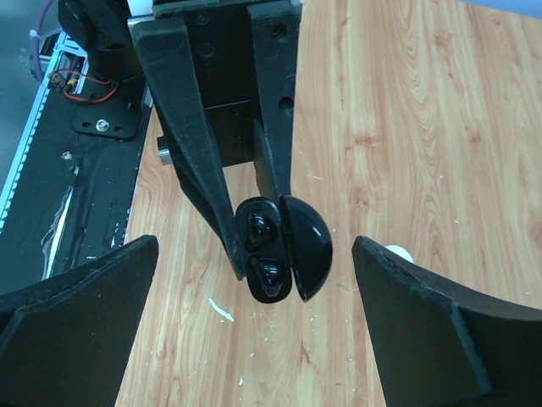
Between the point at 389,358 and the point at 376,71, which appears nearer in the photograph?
the point at 389,358

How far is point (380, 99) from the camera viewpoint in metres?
0.482

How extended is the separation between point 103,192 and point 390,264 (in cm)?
33.8

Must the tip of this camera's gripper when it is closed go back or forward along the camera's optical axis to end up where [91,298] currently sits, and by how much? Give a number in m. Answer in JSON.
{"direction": "back", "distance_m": 0.054}

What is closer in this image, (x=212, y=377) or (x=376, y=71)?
(x=212, y=377)

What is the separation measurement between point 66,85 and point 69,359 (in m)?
0.404

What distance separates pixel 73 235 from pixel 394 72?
1.606 ft

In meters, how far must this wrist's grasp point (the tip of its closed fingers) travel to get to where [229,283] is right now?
0.222

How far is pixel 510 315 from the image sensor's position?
63 mm

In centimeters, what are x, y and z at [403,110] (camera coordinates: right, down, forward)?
(19.9, -13.3, 48.3)

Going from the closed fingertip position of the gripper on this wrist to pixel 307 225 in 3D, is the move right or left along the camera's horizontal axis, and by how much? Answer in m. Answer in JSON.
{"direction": "right", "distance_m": 0.022}

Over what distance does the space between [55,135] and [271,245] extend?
1.123 feet

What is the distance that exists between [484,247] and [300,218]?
408 millimetres

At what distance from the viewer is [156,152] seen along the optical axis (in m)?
0.390

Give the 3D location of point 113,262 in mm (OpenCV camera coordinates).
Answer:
(-52, 20, 110)

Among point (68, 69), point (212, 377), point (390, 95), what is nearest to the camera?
point (212, 377)

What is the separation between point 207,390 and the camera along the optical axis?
32.0 cm

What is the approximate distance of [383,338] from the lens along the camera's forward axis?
11.3 cm

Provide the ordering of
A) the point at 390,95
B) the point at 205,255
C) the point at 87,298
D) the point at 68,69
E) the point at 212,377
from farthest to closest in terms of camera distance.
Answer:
the point at 390,95 > the point at 68,69 > the point at 205,255 > the point at 212,377 > the point at 87,298

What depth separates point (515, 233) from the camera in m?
0.449

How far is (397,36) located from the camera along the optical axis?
533 millimetres

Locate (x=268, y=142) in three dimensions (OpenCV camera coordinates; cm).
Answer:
(0.0, -2.8, 15.9)

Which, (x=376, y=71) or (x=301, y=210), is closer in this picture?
(x=301, y=210)

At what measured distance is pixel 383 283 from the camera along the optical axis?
113mm

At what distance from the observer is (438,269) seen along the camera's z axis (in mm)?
409

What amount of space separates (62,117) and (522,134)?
65.3 cm

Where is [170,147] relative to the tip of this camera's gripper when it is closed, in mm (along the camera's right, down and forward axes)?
(-48, -49, 34)
